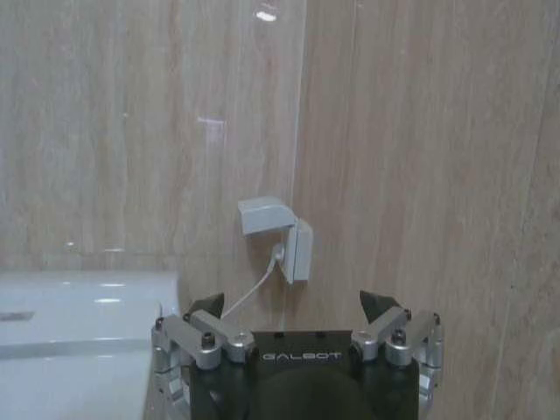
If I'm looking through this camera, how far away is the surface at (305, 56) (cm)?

Approx. 59.1 cm

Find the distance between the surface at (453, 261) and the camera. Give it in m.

Approx. 0.231 m

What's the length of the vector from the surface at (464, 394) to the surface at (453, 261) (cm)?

Approx. 7.6 cm

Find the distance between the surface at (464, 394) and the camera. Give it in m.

Approx. 0.216 m

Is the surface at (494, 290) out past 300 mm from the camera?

No

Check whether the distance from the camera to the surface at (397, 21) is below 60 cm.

Yes

